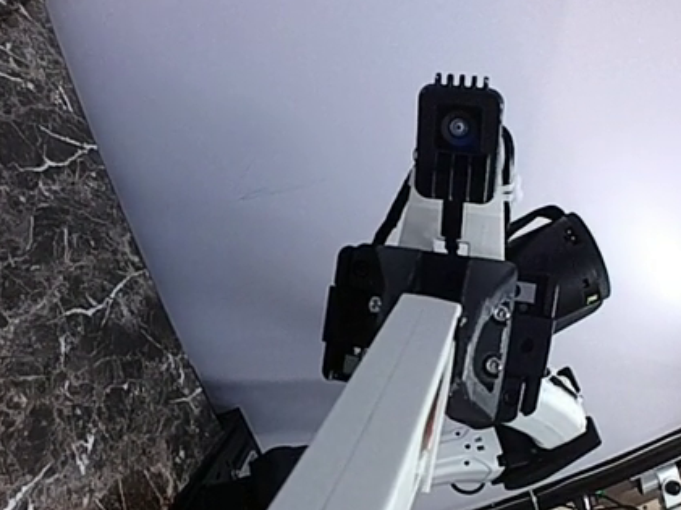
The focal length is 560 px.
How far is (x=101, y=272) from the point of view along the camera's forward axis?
0.567 metres

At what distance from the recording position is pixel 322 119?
0.711 m

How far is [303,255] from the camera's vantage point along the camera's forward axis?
2.403 feet

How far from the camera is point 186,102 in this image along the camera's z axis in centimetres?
72.5

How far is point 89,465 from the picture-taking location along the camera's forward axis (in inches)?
16.62

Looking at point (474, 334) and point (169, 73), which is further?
point (169, 73)

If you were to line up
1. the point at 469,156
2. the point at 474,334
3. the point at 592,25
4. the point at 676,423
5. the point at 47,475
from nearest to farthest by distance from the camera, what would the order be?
the point at 474,334
the point at 469,156
the point at 47,475
the point at 592,25
the point at 676,423

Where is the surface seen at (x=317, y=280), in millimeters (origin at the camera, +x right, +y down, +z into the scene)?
(-30, 34, 735)

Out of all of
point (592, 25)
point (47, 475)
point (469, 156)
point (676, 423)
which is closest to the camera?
point (469, 156)

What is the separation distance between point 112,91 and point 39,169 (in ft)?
0.849

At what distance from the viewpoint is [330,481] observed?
0.092 meters

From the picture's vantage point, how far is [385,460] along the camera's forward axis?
0.097 meters

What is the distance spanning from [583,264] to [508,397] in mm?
115

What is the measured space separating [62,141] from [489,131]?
20.83 inches

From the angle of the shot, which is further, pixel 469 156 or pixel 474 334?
pixel 469 156

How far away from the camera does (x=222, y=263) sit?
74.2 cm

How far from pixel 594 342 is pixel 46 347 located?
0.670 metres

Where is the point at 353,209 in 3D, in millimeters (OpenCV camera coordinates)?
(17, -59, 720)

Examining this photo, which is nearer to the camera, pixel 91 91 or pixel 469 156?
pixel 469 156

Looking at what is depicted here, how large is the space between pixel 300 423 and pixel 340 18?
0.558 meters

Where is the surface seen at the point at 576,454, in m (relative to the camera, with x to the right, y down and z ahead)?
(0.241, 0.195, 0.501)

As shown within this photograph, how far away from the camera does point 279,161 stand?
2.369ft

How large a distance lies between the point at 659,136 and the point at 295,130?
49.5cm
